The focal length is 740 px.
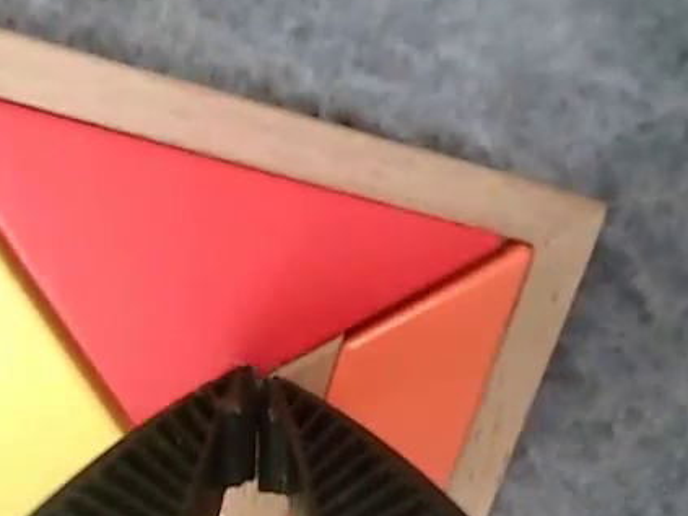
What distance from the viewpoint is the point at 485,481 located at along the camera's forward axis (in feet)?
0.438

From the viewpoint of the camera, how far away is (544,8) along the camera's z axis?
12.4 cm

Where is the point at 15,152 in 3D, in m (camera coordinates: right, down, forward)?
(-0.051, -0.016, 0.112)

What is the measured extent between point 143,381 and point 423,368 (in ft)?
0.155

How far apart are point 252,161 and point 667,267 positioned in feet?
0.253

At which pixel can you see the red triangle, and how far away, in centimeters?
(184,277), 11.9 centimeters

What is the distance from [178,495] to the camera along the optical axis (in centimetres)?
9.3

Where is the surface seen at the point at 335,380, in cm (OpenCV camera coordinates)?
(-0.1, 2.1, 12.5)

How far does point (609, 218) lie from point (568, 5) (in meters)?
0.037

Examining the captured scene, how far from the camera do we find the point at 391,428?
0.129 meters

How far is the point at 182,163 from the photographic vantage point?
114 millimetres

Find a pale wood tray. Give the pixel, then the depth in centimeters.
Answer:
(218, 132), 11.3 centimeters

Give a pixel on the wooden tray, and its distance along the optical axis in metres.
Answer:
[545, 236], 0.124 metres

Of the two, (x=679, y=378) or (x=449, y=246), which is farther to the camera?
(x=679, y=378)

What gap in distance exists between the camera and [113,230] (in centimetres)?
11.6

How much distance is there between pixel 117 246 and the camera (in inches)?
4.59

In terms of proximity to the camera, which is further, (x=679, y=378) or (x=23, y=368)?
(x=679, y=378)

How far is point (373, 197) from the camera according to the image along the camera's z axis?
11.8cm

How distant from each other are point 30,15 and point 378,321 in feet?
0.247
